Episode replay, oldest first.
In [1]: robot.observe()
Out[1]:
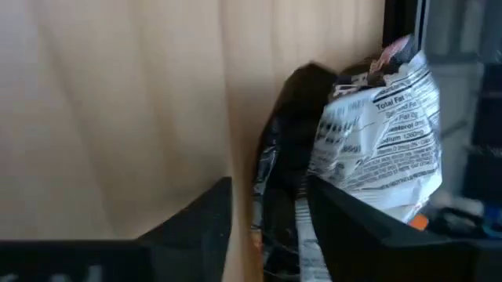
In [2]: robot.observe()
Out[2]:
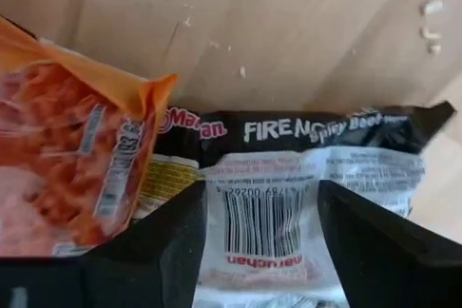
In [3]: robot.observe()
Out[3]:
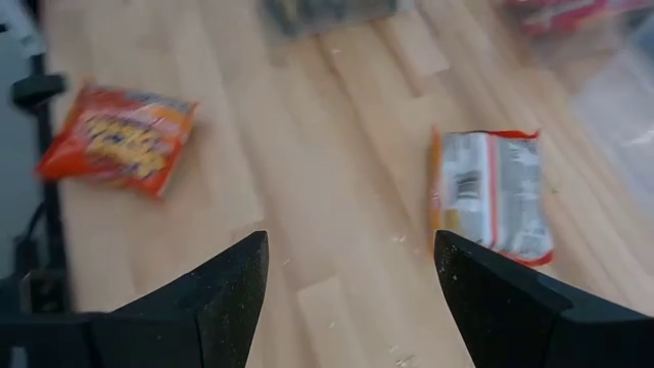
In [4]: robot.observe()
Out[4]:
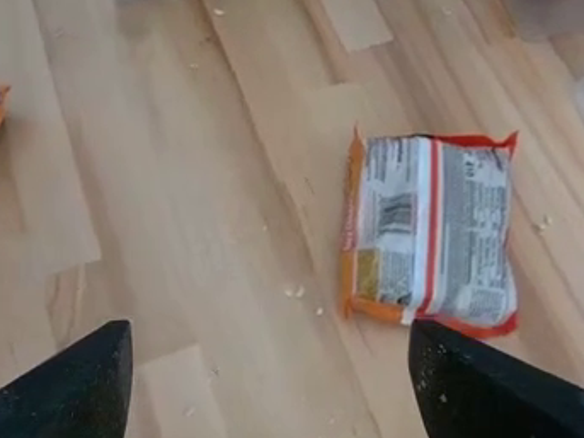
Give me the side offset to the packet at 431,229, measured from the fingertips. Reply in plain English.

The TCP must translate sideways to align with the packet at 431,229, by 0.123 meters right.

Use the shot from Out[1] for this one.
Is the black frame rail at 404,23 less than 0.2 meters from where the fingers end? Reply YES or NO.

YES

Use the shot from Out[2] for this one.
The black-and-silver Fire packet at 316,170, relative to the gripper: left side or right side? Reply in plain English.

The black-and-silver Fire packet at 316,170 is positioned to the gripper's right.

